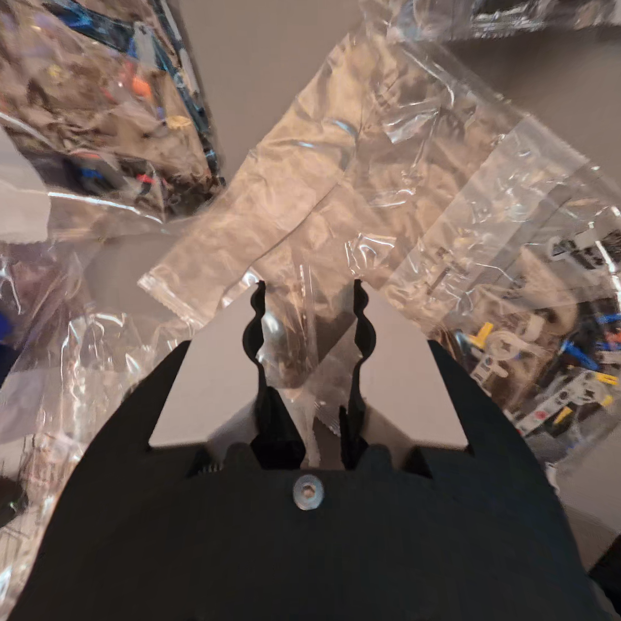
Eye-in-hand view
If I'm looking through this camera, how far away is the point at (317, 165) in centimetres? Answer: Close to 15.3 centimeters.
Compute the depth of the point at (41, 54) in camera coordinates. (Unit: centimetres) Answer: Around 12.6 centimeters.
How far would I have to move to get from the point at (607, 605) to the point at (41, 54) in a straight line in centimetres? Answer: About 47.0 centimeters.
